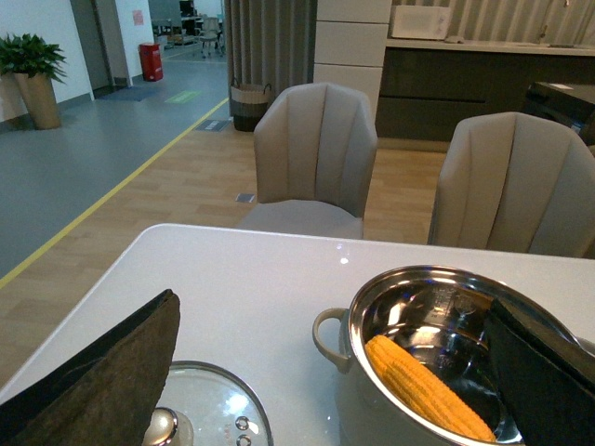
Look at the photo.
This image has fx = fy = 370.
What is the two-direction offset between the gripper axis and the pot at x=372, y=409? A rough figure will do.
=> Right: 6cm; down: 25cm
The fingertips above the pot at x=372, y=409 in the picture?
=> Yes
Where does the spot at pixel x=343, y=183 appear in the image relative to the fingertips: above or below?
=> Above
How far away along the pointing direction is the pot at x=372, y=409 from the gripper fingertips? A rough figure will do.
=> ~13cm
